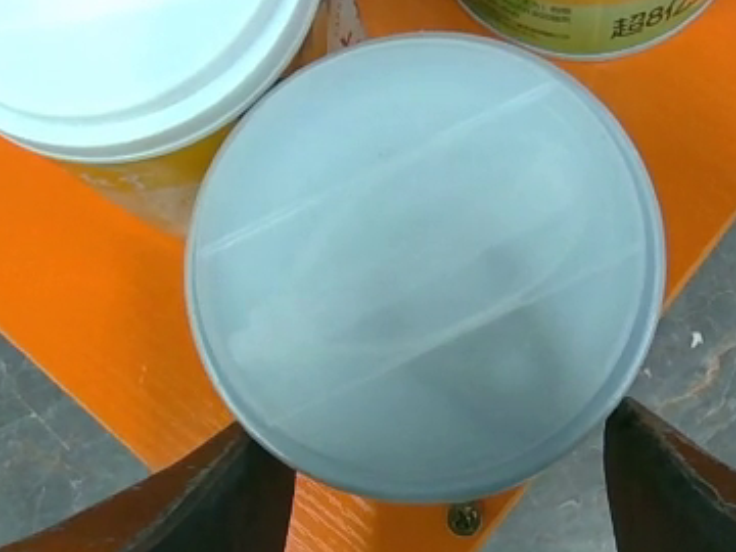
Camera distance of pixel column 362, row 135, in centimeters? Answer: 11.2 centimeters from the camera.
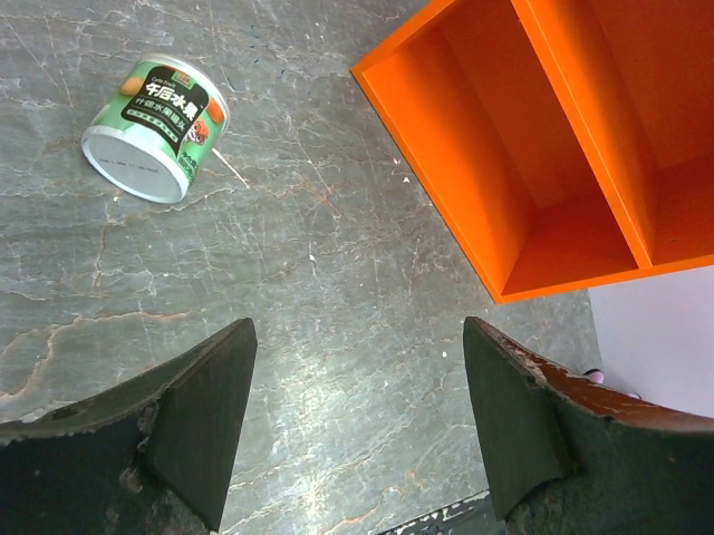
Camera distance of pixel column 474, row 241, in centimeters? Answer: 55.5 centimeters from the camera.
